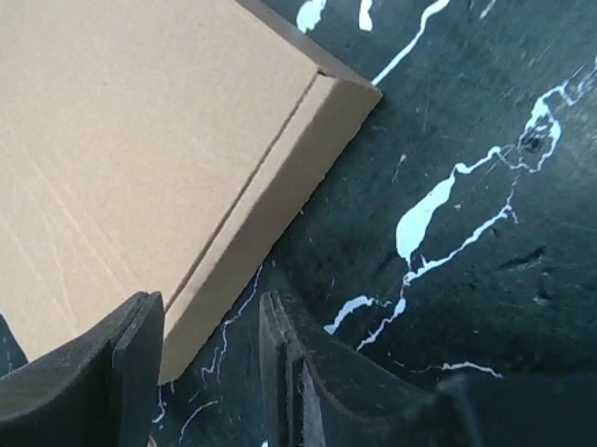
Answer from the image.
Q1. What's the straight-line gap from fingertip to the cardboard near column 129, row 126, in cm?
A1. 7.0 cm

